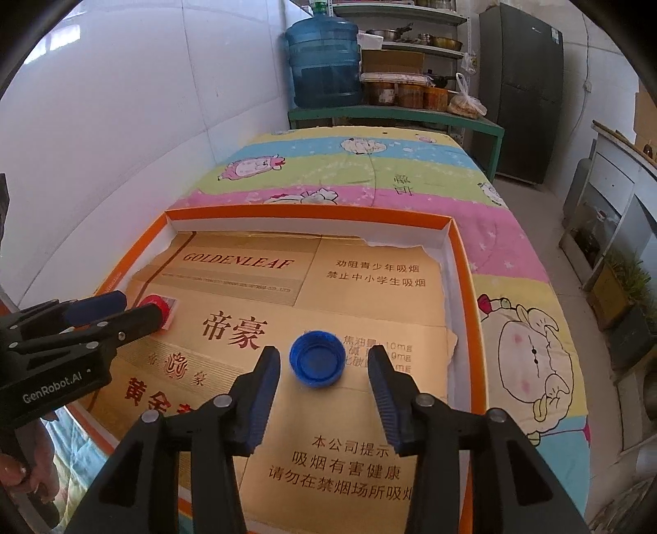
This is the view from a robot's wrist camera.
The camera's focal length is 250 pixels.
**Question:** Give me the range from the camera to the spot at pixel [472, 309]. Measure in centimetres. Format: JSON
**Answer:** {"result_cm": 12.9}

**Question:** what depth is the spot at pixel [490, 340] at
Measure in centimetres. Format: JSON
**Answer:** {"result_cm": 14.5}

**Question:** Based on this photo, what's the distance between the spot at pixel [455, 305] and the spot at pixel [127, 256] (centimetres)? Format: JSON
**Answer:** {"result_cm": 29.6}

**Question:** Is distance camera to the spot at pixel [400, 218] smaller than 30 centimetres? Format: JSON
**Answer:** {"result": true}

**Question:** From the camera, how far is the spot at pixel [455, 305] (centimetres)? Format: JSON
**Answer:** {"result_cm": 15.4}

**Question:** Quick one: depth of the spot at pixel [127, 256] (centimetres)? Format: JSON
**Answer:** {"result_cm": 19.7}

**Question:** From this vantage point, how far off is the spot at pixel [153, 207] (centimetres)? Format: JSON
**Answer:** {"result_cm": 30.9}

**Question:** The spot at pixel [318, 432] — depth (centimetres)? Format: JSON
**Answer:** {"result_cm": 11.8}

